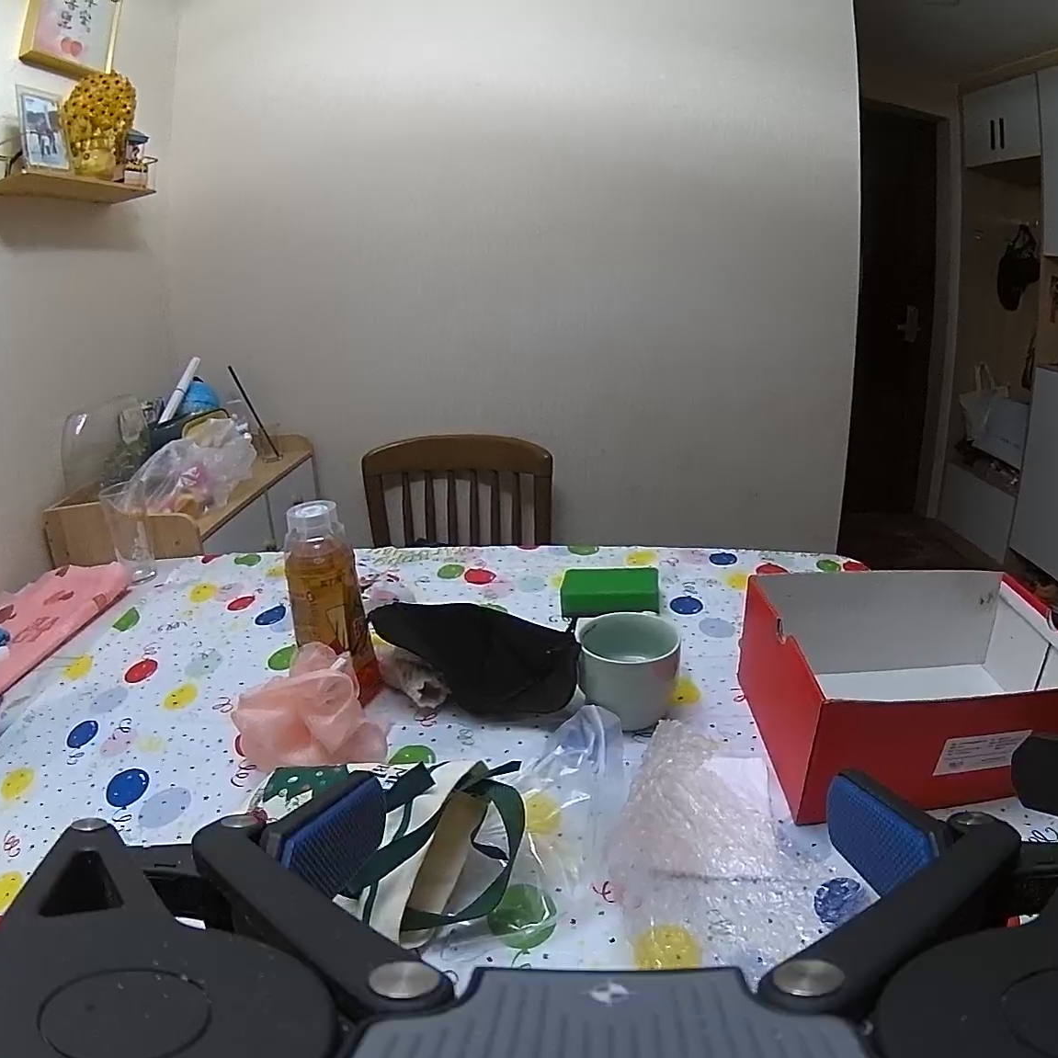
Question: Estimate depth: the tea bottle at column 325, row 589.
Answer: ~51.8 cm.

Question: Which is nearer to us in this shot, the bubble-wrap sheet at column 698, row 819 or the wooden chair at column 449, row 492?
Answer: The bubble-wrap sheet.

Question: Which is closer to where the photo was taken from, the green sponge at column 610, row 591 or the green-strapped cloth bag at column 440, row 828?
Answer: The green-strapped cloth bag.

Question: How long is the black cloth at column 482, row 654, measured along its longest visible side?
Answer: ~16.5 cm.

